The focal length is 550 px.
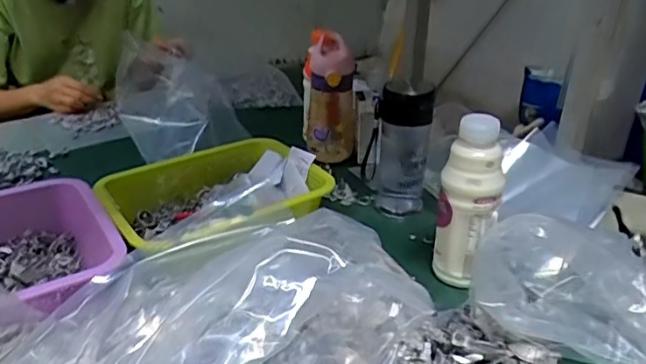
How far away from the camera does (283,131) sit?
1.134m

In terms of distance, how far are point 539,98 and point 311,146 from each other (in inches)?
67.83

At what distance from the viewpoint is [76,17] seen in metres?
1.155

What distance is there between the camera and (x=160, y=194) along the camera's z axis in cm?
80.2

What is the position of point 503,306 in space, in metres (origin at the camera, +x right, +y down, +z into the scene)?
(0.157, 0.108, 0.476)

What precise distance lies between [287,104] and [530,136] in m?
0.505

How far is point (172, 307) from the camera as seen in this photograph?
448 millimetres

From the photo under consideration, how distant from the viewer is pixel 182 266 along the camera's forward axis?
1.504 ft

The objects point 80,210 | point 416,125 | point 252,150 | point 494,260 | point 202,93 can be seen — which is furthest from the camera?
point 202,93

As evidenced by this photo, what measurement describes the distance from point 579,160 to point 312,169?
37.4 cm

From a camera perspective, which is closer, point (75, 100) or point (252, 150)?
point (252, 150)

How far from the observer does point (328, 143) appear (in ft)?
2.970

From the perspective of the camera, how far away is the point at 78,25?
119.2cm

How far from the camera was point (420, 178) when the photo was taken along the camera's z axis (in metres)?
0.762

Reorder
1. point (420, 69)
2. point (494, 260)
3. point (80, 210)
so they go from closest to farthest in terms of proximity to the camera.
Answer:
point (494, 260) < point (80, 210) < point (420, 69)

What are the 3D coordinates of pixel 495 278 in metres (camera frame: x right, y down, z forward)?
(0.145, 0.081, 0.461)

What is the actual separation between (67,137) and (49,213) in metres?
0.344

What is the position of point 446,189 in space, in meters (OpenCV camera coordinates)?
(0.134, 0.008, 0.594)

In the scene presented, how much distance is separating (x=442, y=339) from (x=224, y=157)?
40.9 centimetres

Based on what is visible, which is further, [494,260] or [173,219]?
[173,219]

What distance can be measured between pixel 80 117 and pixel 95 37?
11.78 inches

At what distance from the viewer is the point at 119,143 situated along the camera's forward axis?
0.890 meters

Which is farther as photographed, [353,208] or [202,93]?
[202,93]
